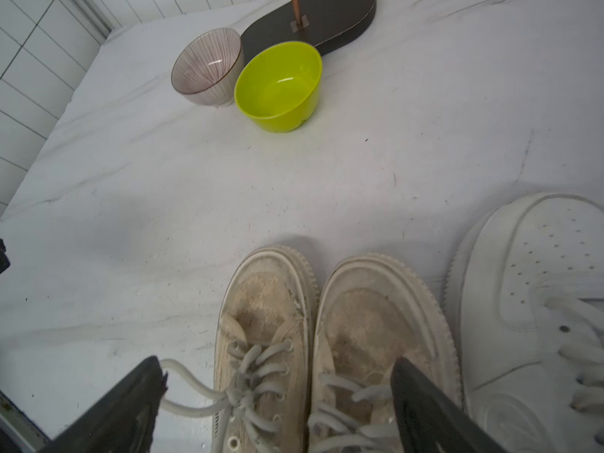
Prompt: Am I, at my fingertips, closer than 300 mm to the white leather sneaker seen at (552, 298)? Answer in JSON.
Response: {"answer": true}

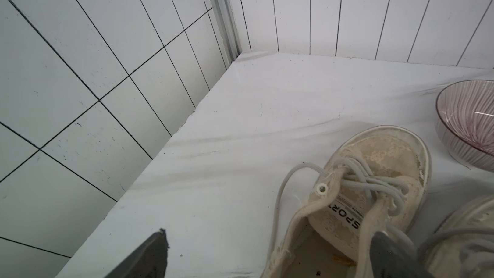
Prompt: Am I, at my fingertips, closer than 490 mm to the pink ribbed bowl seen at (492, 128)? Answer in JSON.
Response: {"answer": true}

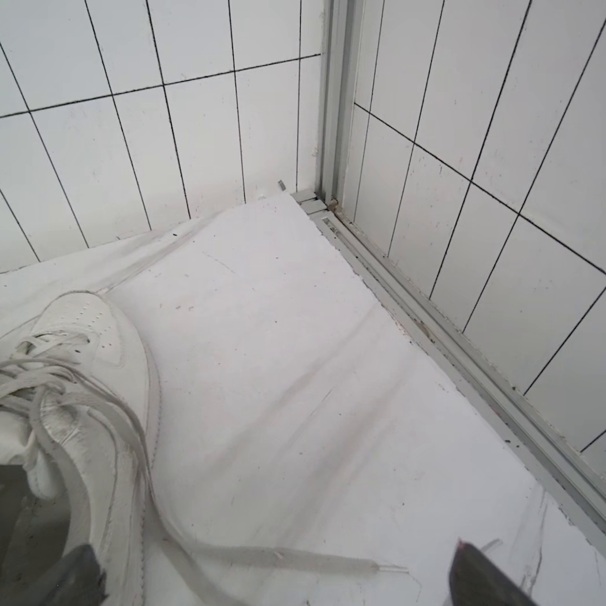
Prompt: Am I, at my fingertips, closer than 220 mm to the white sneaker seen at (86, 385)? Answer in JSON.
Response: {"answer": true}

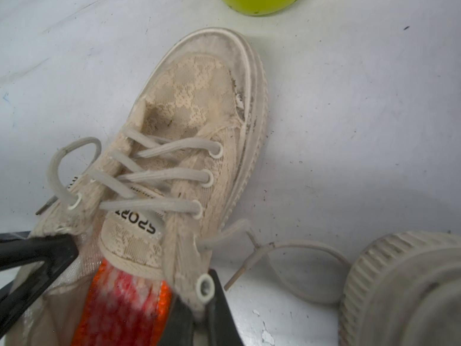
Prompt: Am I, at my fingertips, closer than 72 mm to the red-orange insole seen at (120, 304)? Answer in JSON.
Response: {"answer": true}

